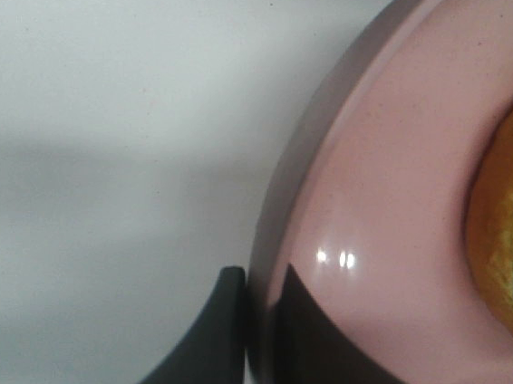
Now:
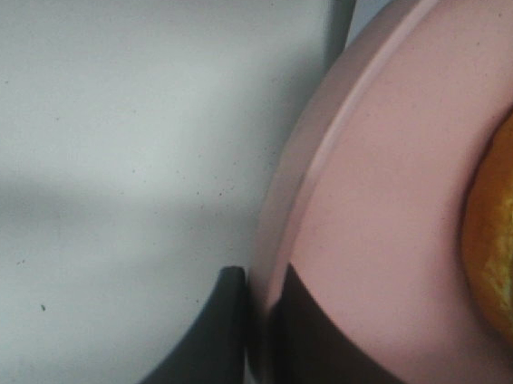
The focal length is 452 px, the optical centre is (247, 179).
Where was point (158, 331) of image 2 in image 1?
hidden
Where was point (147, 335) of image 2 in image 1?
hidden
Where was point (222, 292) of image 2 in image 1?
on the gripper
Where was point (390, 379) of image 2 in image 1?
on the gripper
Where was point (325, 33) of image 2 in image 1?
out of view
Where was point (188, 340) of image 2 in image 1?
on the gripper
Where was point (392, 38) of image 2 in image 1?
moved
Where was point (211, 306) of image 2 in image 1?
on the gripper
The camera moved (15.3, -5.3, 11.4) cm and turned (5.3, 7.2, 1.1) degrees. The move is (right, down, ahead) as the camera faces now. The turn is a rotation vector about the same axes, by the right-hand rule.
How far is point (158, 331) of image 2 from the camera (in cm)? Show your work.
In image 1: hidden, so can't triangulate
Estimated depth ≈ 18.8 cm
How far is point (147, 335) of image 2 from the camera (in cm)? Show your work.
In image 1: hidden, so can't triangulate
Estimated depth ≈ 18.6 cm
